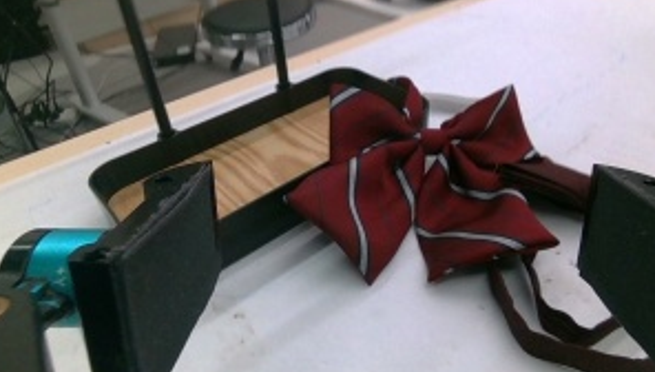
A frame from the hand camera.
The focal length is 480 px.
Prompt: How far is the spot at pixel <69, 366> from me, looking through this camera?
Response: Around 216 mm

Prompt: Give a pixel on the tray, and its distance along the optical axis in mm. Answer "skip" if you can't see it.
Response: <248, 151>, 323 mm

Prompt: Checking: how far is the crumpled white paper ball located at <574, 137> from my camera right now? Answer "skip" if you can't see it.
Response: skip

